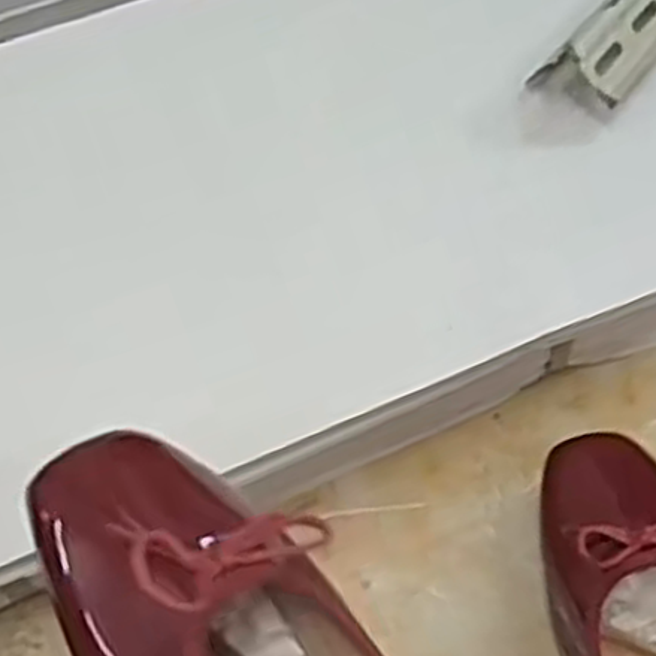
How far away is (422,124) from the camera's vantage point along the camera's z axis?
1.735ft

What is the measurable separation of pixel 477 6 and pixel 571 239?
0.417ft

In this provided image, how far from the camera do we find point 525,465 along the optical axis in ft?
1.594

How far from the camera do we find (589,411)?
496mm

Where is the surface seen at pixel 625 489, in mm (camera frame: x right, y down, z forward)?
(135, 73, 454)

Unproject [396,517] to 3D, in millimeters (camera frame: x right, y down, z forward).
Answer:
(33, 89, 484)

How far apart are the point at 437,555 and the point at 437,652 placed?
4.6 cm

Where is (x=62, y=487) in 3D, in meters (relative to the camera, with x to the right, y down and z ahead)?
(-0.079, 0.049, 0.324)

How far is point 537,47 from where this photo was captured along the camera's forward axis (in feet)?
1.687

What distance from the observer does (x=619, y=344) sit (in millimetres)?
496

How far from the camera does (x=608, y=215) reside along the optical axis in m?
0.494

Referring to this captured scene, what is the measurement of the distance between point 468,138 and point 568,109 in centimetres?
5.0

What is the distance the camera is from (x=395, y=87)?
534mm

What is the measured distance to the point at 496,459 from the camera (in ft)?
1.610

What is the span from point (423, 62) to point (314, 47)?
5.9cm

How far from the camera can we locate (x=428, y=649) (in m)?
0.450
